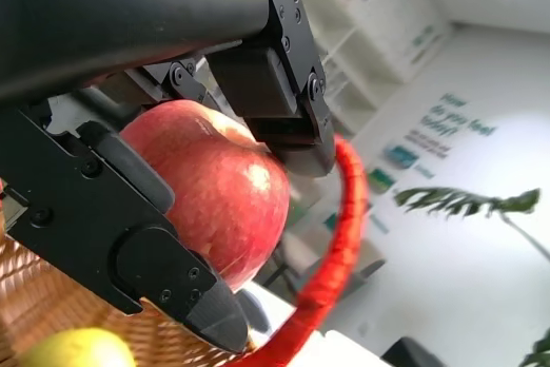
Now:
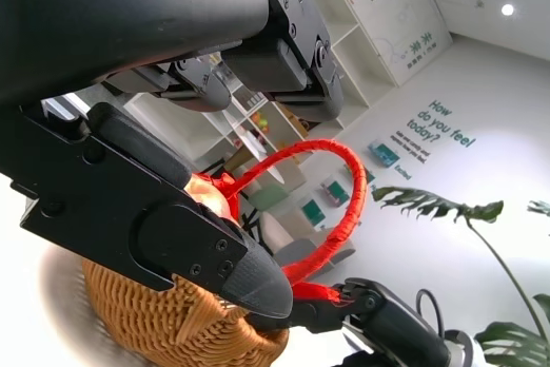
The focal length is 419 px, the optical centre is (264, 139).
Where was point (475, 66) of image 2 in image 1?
[483, 52]
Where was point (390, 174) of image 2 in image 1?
[410, 175]
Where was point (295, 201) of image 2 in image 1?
[315, 217]
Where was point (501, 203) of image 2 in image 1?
[536, 190]
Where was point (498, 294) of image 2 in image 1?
[548, 291]
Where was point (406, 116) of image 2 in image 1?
[418, 113]
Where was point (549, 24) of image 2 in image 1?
out of view
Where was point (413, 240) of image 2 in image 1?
[445, 243]
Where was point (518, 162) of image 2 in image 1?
[546, 145]
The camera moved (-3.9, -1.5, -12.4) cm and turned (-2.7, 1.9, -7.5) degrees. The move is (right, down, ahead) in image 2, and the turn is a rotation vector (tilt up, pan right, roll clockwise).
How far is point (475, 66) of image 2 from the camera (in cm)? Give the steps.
In image 1: (483, 52)
Lens distortion: small
With the camera's turn undone = (483, 52) rotated by (2.7, -1.9, 7.5) degrees = (478, 61)
Parallax in y = 61 − 66 = -5 px, too small to triangulate
Depth by eye ≈ 364.4 cm
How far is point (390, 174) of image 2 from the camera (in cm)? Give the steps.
In image 1: (410, 175)
Lens distortion: small
With the camera's turn undone = (410, 175) rotated by (2.7, -1.9, 7.5) degrees = (390, 173)
Parallax in y = 173 − 174 = -1 px, too small to triangulate
Depth by eye ≈ 348.8 cm
